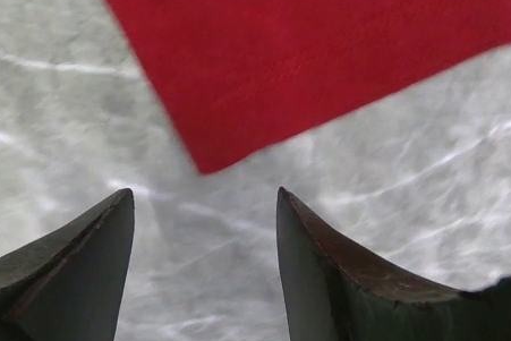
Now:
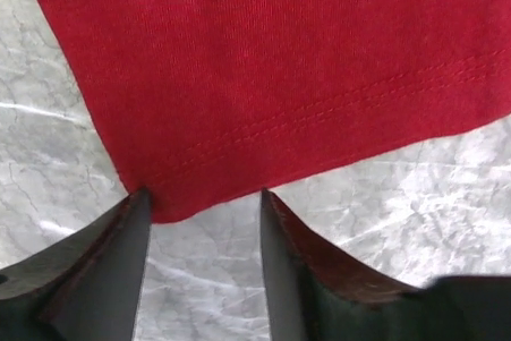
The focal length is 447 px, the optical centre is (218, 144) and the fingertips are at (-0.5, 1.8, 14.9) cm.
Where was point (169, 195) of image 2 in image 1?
[218, 143]
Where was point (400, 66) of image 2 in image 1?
out of view
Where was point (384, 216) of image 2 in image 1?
[450, 147]
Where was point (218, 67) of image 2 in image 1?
[252, 1]
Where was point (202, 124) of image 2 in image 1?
[243, 61]
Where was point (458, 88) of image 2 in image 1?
out of view
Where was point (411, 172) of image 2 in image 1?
[473, 93]
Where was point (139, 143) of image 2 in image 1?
[186, 87]
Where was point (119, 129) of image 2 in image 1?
[167, 77]
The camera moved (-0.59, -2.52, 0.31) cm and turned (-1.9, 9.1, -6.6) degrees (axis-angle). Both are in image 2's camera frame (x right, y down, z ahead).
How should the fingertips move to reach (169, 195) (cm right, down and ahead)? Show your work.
Match in image 1: (218, 143)
Lens distortion: small
Corrected for the turn = (218, 143) rotated by (1.9, -9.1, 6.6) degrees = (148, 124)
Shift in y = 124 - 195 = -71 px
Pixels from centre = 124 - 144 = -20 px
Depth = (focal length × move down - pixels from centre × move ahead) / shift = (447 × (-2.52) - (-20) × 0.31) / (-71) = (-1126.44 - (-6.2)) / (-71) = -1120.24 / (-71) = 15.8 cm
Right of the camera = (x - centre x) × depth / focal length = (169 - 218) × 15.8 / 447 = -1.7 cm
Down from the camera = (y - centre y) × depth / focal length = (195 - 144) × 15.8 / 447 = 1.8 cm
From the fingertips = (right, down, depth) - fingertips = (-1.7, 1.8, 15.8) - (-0.5, 1.8, 14.9) = (-1.2, 0.0, 0.9) cm
If I closed now, would that point be between the fingertips? maybe
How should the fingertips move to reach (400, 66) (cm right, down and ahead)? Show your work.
Match in image 1: out of view, so can't triangulate
Estimated depth ≈ 14.0 cm
Right of the camera = (x - centre x) × depth / focal length = (400 - 218) × 14.0 / 447 = 5.7 cm
Down from the camera = (y - centre y) × depth / focal length = (66 - 144) × 14.0 / 447 = -2.4 cm
From the fingertips = (right, down, depth) - fingertips = (5.7, -2.4, 14.0) - (-0.5, 1.8, 14.9) = (6.2, -4.2, -0.9) cm
If I closed now, would that point be between the fingertips? no
